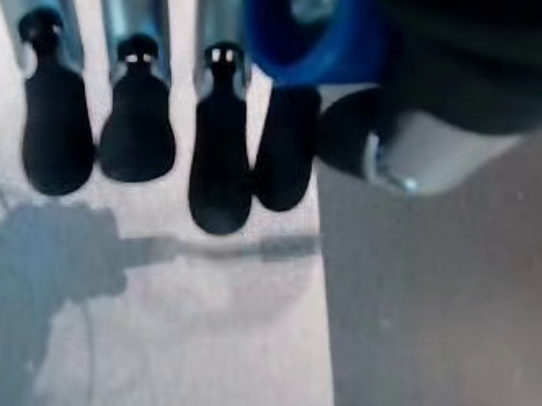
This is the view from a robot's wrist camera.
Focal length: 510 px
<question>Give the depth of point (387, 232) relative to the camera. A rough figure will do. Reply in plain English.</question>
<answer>Roughly 58 cm.</answer>
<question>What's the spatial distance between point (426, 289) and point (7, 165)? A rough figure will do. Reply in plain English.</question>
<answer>Straight line: 46 cm.</answer>
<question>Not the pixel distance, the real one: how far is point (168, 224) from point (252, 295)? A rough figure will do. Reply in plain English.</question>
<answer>Estimated: 11 cm.</answer>
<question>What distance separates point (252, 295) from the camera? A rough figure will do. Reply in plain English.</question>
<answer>Close to 48 cm.</answer>
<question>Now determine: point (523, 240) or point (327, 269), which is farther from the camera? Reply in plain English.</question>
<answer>Looks like point (523, 240).</answer>
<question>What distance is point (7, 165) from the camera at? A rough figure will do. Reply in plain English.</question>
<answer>Point (7, 165) sits about 36 cm away.</answer>
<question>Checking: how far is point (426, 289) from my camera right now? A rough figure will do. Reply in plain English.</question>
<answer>Roughly 61 cm.</answer>
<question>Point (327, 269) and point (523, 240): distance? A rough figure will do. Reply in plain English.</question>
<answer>Best guess: 31 cm.</answer>
